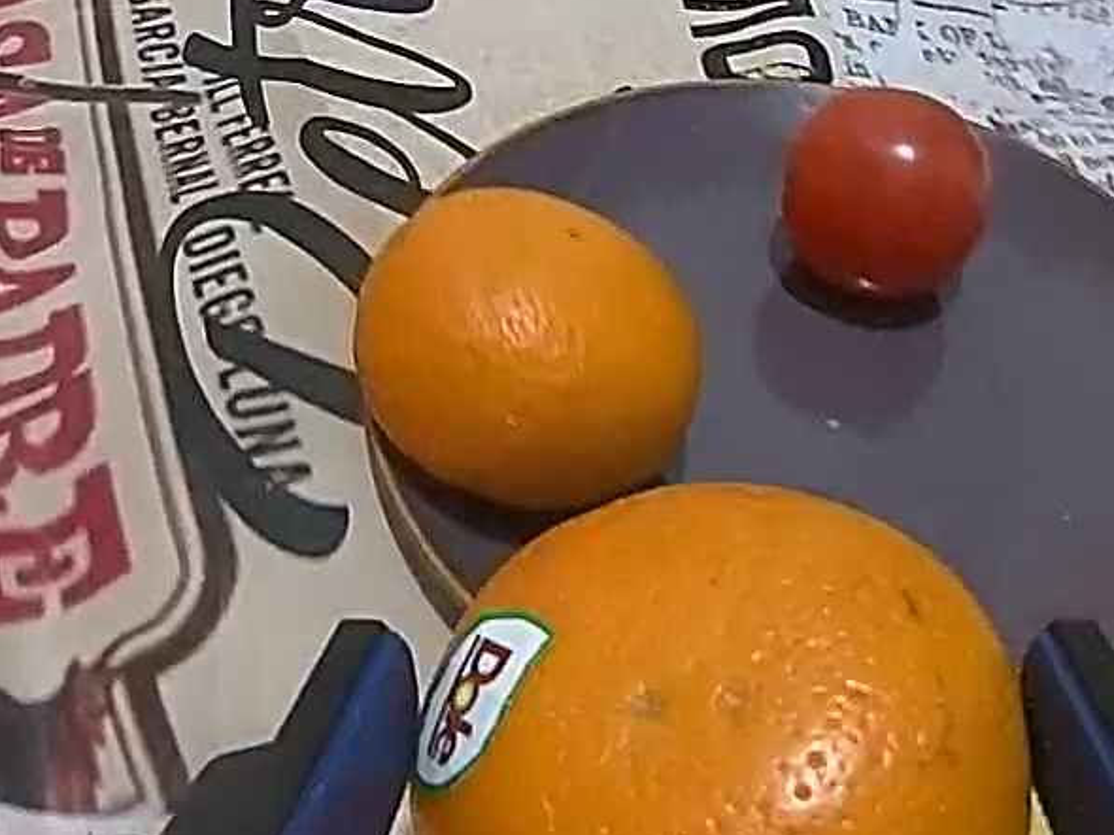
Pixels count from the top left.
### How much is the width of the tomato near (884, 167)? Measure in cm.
Maybe 4.5 cm.

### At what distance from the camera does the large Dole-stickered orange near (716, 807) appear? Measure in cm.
It's 9.5 cm away.

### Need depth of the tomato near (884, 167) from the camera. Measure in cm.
24.8 cm.

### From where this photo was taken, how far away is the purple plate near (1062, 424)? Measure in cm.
Depth: 25.2 cm.

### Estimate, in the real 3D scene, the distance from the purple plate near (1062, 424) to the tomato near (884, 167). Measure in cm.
Close to 7.0 cm.

